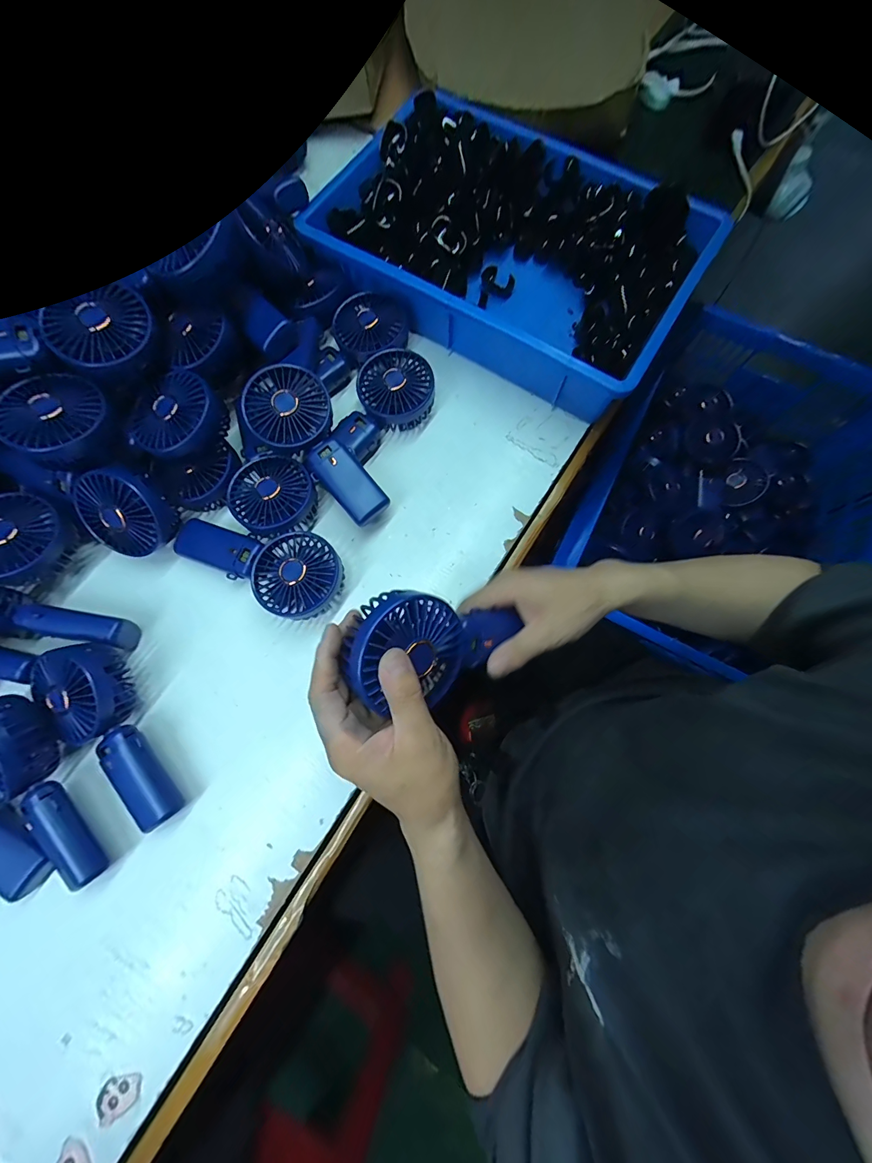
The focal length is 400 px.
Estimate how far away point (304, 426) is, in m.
0.405
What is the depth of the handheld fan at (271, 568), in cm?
41.7
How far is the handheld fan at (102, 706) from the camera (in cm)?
36.3
